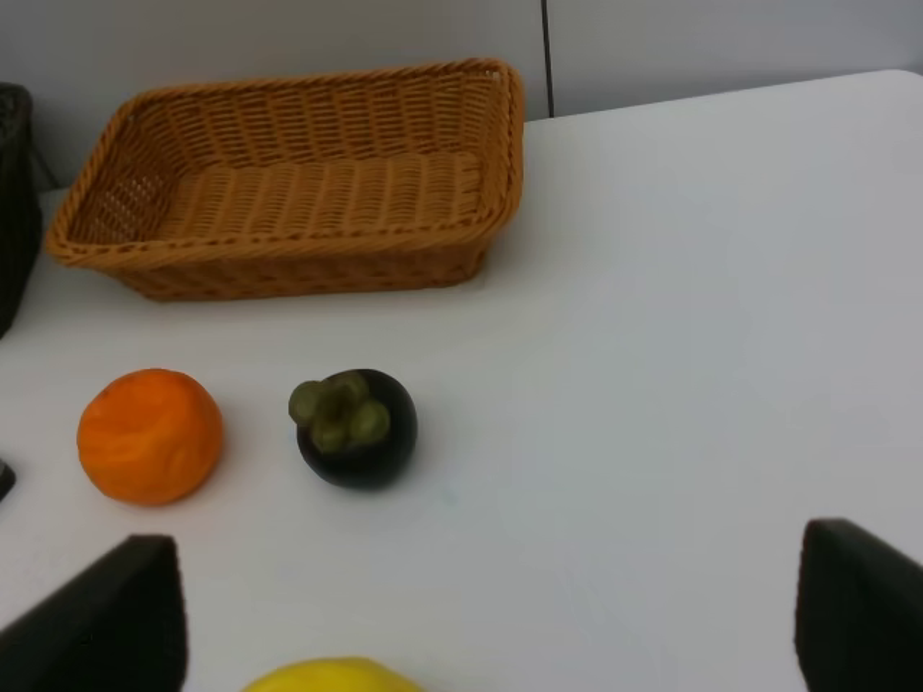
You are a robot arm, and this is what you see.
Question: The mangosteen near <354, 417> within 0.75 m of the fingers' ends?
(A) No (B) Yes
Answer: B

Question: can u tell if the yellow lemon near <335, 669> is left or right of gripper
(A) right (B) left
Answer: B

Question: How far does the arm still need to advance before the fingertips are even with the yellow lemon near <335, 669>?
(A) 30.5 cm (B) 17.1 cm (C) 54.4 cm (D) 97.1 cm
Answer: B

